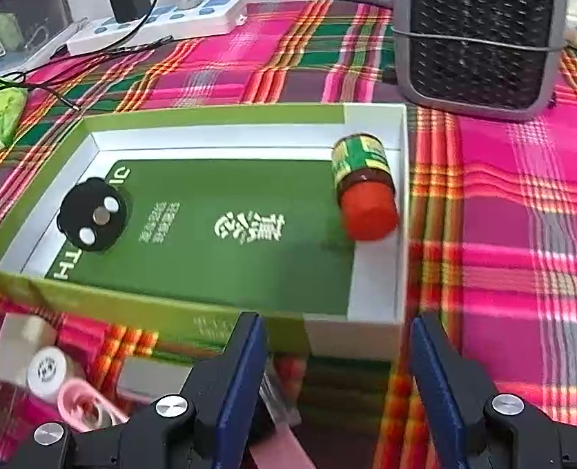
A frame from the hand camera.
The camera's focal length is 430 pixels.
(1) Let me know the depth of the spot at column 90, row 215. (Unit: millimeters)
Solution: The depth is 233 mm.
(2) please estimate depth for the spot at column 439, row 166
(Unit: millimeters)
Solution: It's about 250 mm away.
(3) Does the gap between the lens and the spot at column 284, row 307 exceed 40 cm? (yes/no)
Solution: no
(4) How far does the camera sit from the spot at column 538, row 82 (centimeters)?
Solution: I'd say 23.0 cm.
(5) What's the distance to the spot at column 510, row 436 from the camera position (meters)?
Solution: About 0.066 m from the camera.
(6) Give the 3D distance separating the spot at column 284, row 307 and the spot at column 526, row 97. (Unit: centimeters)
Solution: About 20.6 cm apart.
